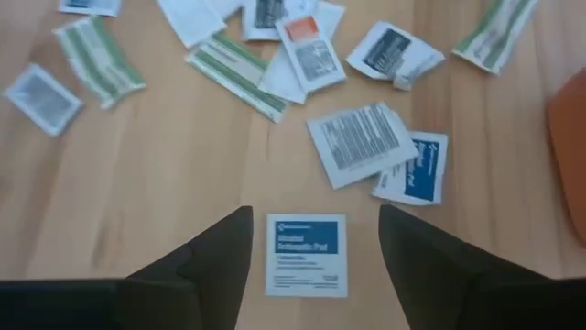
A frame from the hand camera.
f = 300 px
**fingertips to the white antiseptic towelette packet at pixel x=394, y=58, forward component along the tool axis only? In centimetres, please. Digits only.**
12.8

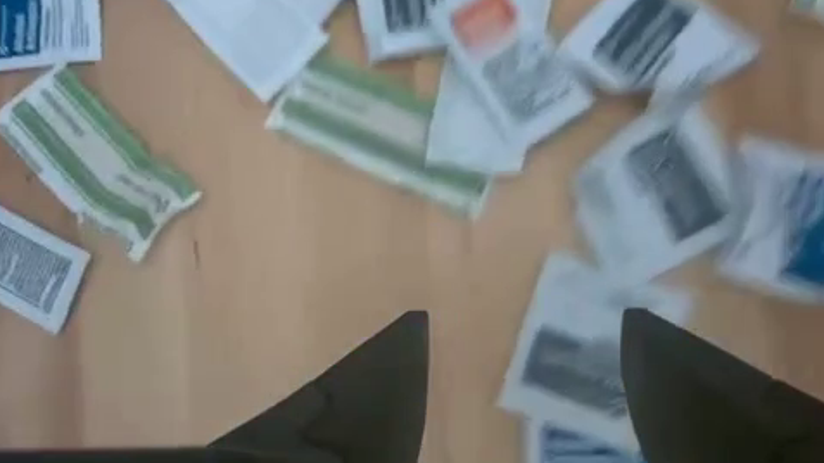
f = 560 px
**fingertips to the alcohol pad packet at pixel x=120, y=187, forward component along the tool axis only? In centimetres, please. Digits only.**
10.4

